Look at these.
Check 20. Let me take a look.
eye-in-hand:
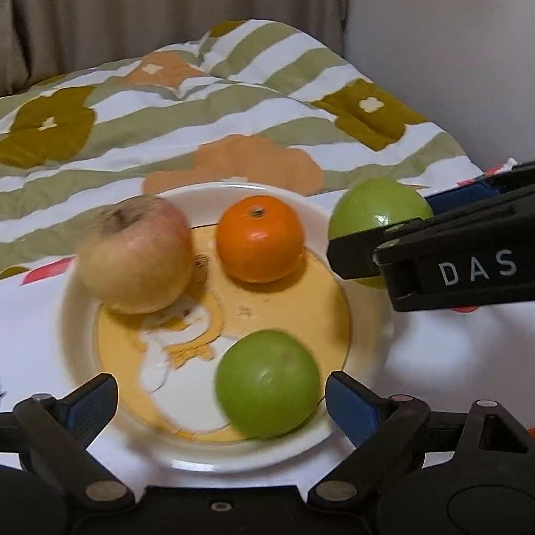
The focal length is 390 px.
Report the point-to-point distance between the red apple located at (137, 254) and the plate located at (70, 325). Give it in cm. 6.4 cm
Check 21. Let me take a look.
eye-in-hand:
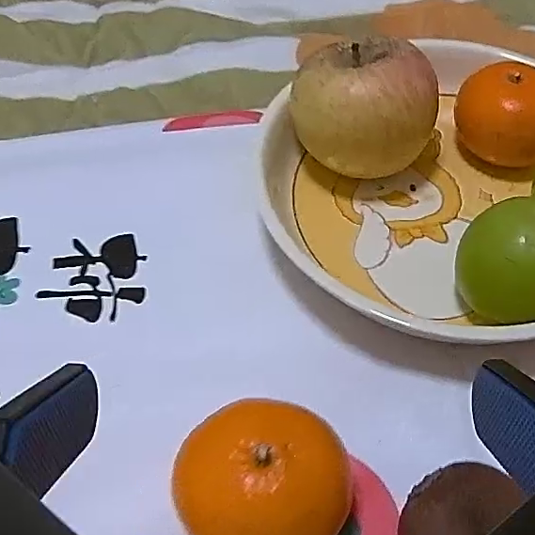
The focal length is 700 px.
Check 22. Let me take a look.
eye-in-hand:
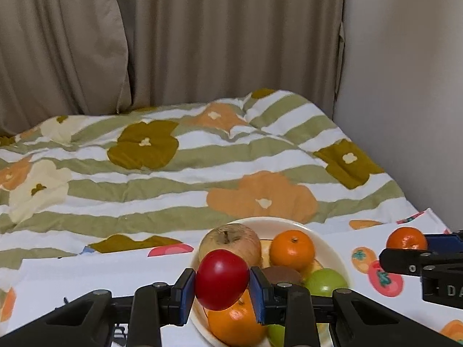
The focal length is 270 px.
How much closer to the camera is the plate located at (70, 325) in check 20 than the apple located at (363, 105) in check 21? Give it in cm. 8.6 cm
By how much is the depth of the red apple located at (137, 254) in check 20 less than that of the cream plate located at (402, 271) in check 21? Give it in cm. 10.9 cm
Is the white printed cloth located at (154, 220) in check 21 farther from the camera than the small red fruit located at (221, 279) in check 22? yep
